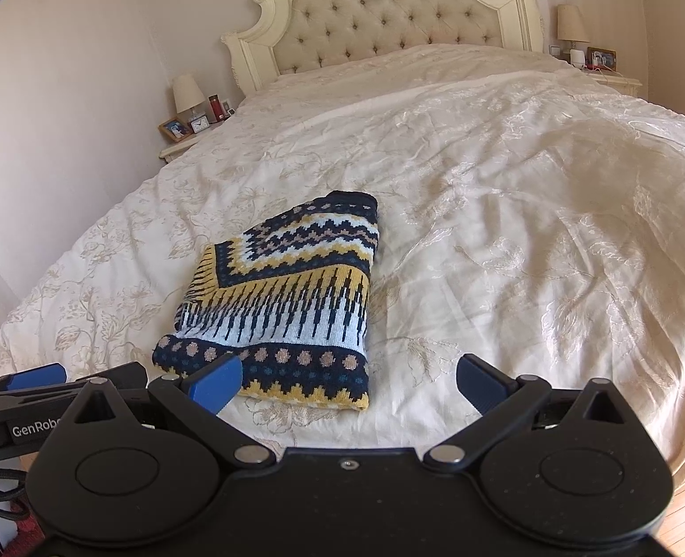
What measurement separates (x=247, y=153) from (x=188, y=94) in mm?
1389

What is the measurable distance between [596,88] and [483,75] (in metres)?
0.443

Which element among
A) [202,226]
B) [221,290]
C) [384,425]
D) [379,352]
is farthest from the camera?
[202,226]

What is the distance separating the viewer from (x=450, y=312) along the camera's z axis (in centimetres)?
27.8

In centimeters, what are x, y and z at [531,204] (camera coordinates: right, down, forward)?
(23.6, -9.3, 36.0)

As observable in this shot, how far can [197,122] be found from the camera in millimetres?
1740

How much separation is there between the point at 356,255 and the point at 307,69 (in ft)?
5.812

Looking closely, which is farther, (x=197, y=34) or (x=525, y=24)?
(x=197, y=34)

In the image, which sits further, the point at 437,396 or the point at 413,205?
the point at 413,205

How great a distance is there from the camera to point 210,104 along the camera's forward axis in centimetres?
176.0

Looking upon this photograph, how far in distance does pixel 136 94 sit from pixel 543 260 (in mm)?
2198

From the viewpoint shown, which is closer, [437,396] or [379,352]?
[437,396]

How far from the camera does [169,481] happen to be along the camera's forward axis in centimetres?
4.4

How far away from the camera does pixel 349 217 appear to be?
1.210 ft

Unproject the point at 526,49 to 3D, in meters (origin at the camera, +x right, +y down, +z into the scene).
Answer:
(1.038, -1.318, 1.335)

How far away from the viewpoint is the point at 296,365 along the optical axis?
0.246m

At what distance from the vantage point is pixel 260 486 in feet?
0.157

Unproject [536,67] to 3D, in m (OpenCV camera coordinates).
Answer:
(0.786, -0.871, 0.980)

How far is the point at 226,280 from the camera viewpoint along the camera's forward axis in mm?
346

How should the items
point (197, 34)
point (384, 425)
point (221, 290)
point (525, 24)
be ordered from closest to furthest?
1. point (384, 425)
2. point (221, 290)
3. point (525, 24)
4. point (197, 34)

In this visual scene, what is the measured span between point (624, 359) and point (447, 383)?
15.6 cm

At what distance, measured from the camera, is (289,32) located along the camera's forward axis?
147.9 cm

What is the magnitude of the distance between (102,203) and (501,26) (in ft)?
7.687
